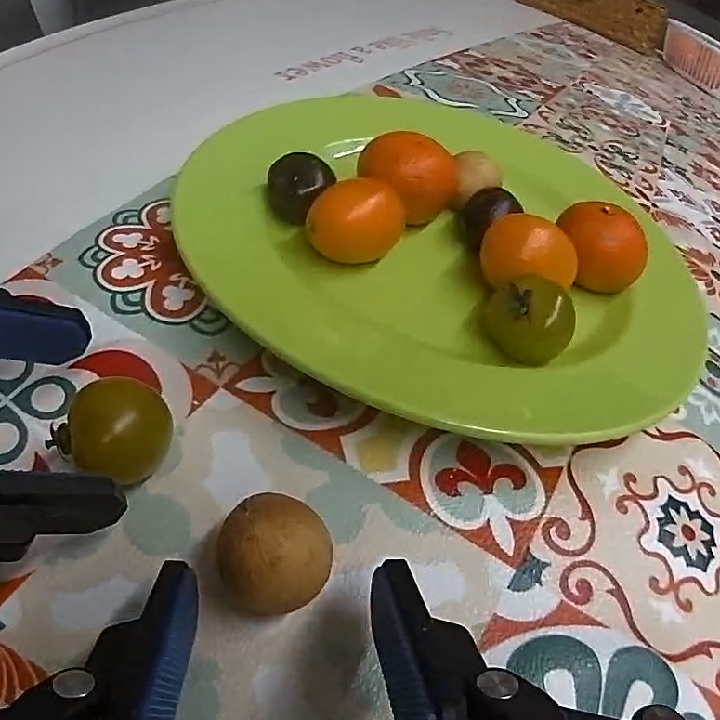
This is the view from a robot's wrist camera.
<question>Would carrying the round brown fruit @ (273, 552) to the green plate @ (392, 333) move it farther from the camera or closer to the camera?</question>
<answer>farther</answer>
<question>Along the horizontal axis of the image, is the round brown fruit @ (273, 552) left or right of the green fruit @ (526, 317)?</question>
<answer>left</answer>
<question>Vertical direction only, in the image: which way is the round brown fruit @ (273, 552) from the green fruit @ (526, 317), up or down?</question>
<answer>down</answer>
